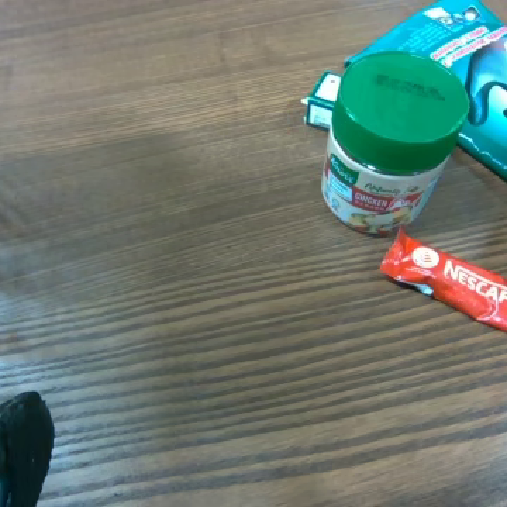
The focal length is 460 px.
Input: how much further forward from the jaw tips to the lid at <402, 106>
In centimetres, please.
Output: 16.2 cm
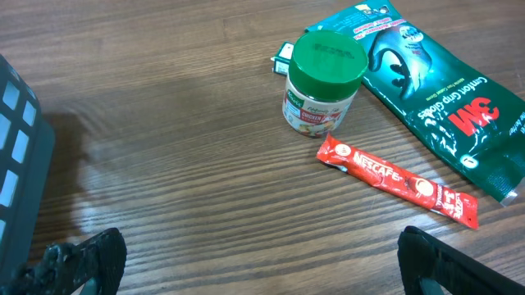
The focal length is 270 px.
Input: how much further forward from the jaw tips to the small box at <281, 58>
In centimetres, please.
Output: 25.0 cm
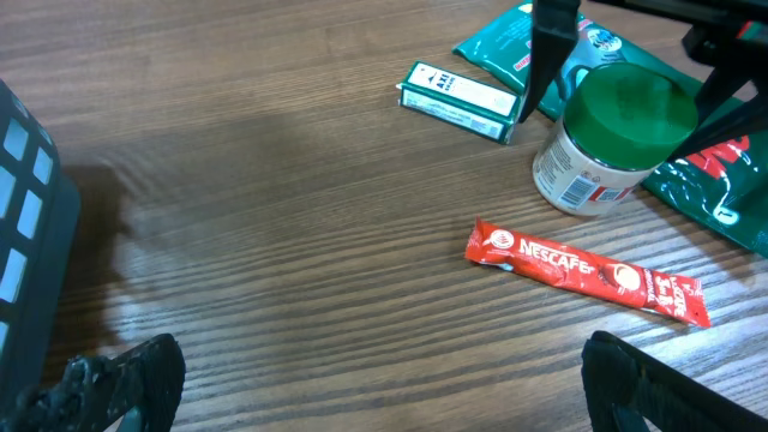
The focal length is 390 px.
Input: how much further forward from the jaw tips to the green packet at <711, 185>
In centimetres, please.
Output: 19.3 cm
